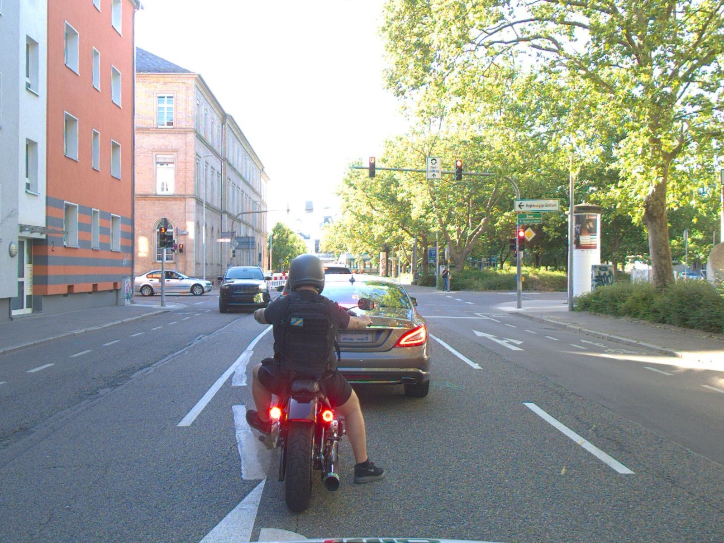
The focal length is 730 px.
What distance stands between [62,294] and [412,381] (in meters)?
17.8

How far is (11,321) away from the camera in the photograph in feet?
63.7

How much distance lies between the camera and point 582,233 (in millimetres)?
32418

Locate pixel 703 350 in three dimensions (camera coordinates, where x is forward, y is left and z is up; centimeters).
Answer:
(1451, -670, -147)

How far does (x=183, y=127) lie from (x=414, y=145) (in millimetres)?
16457

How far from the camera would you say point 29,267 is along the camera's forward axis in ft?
69.8

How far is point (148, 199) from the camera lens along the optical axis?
47.7m

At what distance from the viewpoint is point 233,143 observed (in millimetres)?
65723

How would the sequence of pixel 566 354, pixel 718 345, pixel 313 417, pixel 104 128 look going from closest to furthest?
pixel 313 417
pixel 566 354
pixel 718 345
pixel 104 128

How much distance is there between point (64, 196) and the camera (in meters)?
22.9

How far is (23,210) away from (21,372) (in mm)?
10298

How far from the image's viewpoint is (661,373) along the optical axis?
456 inches

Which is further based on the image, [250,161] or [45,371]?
[250,161]

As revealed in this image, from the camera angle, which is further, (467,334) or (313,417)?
(467,334)

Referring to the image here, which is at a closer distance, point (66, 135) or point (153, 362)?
point (153, 362)

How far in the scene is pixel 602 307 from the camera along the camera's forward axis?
960 inches

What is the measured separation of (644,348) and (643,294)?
228 inches

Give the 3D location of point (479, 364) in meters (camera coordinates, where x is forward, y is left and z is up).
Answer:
(11.96, -1.91, -1.45)

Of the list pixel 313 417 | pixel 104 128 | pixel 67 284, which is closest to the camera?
pixel 313 417

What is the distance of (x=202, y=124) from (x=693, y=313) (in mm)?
39464

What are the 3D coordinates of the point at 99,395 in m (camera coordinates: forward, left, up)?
(9.10, 3.30, -1.48)

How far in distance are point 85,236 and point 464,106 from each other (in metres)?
13.5

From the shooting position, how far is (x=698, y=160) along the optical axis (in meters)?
24.2
